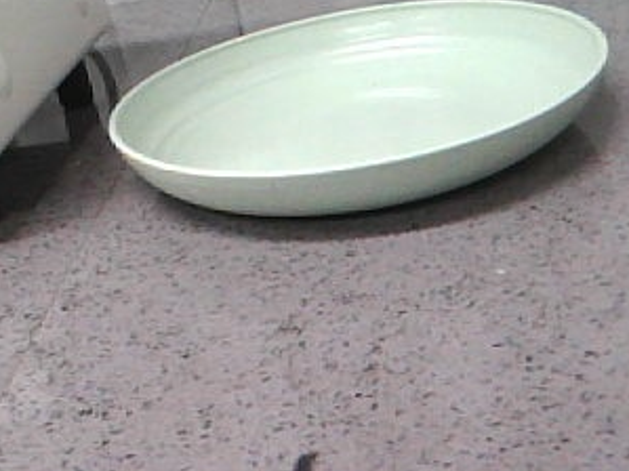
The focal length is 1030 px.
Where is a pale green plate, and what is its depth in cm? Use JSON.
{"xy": [375, 106], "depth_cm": 45.1}
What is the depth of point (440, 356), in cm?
27.9
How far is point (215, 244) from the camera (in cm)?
36.5
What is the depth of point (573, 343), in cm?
27.3
